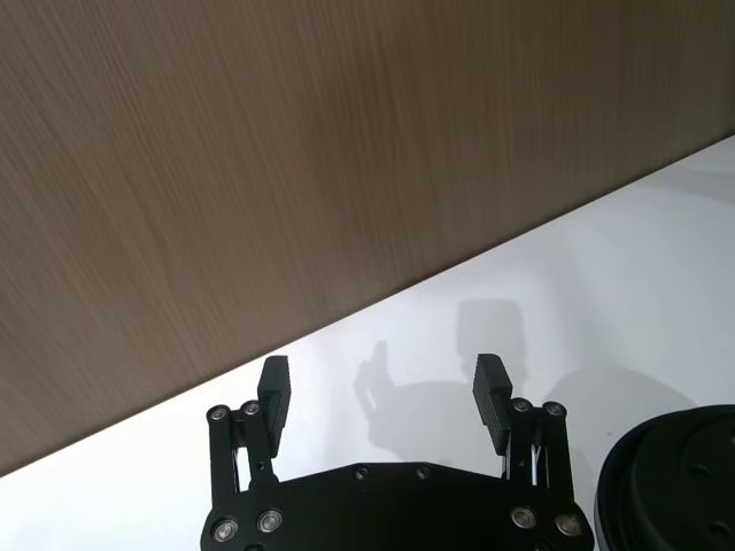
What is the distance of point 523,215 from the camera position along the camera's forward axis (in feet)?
1.574

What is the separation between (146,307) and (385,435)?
0.203 m

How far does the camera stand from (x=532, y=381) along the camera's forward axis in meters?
0.307

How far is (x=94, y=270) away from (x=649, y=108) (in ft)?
1.869

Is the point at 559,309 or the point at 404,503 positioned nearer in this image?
the point at 404,503

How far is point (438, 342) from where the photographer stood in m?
0.365

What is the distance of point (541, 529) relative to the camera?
11.0 cm

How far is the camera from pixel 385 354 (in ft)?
1.203

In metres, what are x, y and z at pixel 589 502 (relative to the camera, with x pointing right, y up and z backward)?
(0.115, -0.115, -0.230)

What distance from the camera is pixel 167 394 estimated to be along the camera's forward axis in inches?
14.95

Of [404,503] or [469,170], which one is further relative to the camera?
[469,170]

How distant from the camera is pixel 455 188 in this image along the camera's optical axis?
0.426 m

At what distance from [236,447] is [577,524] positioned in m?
0.106

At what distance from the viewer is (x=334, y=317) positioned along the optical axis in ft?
1.392

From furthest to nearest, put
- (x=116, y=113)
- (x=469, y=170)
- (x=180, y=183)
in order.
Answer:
(x=469, y=170)
(x=180, y=183)
(x=116, y=113)

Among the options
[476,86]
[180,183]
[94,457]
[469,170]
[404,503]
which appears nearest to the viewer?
[404,503]

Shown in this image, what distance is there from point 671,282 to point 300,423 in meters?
0.315

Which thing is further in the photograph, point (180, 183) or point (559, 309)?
point (559, 309)

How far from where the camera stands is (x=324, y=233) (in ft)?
1.260

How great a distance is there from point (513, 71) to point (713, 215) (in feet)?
0.800

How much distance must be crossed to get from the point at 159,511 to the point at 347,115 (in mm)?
307

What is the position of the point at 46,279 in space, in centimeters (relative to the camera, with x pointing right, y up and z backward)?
(-21.7, -0.1, -30.4)

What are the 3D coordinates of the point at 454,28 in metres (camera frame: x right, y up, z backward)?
(0.071, 0.201, -0.361)
